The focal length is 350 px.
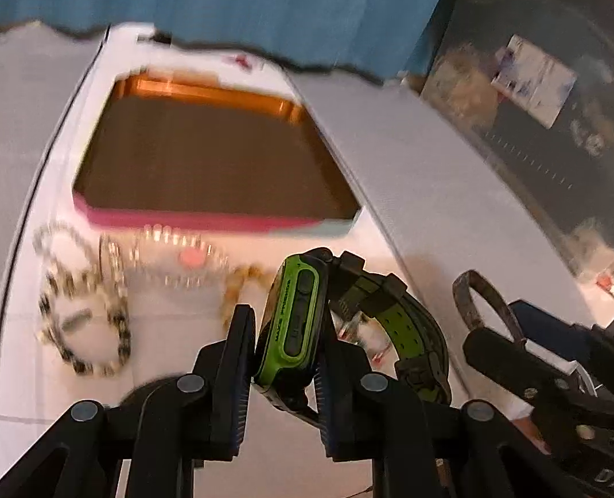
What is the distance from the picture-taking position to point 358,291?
128mm

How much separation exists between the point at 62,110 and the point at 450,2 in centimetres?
77.7

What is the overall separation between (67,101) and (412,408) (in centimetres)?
44.3

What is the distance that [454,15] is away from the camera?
605mm

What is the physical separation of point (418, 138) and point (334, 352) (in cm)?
53.2

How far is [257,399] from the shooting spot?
0.196 m

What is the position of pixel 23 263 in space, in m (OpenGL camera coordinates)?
(-0.194, -0.014, -0.186)

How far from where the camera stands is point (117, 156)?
0.289 meters

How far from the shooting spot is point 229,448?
66 mm

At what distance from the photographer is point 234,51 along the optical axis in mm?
572

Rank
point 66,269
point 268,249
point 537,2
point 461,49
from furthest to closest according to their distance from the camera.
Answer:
point 461,49 > point 537,2 > point 268,249 > point 66,269

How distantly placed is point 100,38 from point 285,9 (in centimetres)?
33.1

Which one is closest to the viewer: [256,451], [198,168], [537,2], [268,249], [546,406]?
[546,406]

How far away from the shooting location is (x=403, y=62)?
2.107 ft

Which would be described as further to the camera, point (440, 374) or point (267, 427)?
point (267, 427)

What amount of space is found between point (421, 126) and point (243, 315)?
1.953 ft

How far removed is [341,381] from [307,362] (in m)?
0.012

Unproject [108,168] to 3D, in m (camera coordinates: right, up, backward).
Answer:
(-0.177, 0.071, -0.274)

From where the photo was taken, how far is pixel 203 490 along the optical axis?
0.148m

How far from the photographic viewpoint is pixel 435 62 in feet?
2.281

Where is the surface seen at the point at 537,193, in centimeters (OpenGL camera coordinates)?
(40.2, 8.8, -51.1)

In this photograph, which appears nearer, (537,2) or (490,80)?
(537,2)
